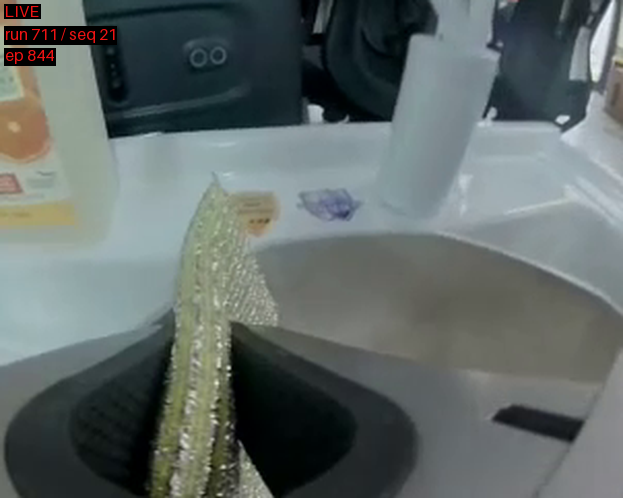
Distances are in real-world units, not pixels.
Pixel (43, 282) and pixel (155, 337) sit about thirteen centimetres from each other.
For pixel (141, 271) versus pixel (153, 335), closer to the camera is pixel (153, 335).
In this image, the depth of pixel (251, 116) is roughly forty centimetres.
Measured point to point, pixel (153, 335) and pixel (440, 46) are twenty centimetres apart.
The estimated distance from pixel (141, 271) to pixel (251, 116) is thirty-one centimetres.
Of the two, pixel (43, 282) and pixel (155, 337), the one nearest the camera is pixel (155, 337).
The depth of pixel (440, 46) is sixteen centimetres.
